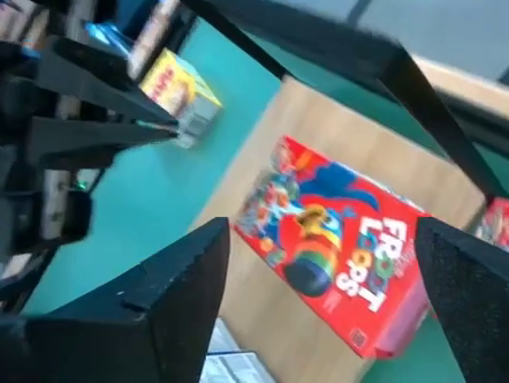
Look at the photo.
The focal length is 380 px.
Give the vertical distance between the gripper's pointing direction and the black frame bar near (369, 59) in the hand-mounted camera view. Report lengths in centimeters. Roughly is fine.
Up: 5 cm.

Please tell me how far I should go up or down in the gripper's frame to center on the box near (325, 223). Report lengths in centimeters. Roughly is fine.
Down: 4 cm.

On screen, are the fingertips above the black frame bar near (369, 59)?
No.

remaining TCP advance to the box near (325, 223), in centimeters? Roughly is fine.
9 cm.

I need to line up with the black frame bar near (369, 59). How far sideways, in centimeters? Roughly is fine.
Right: 1 cm.

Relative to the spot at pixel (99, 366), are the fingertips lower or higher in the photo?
Higher.

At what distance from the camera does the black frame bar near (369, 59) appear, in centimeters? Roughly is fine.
10 cm.

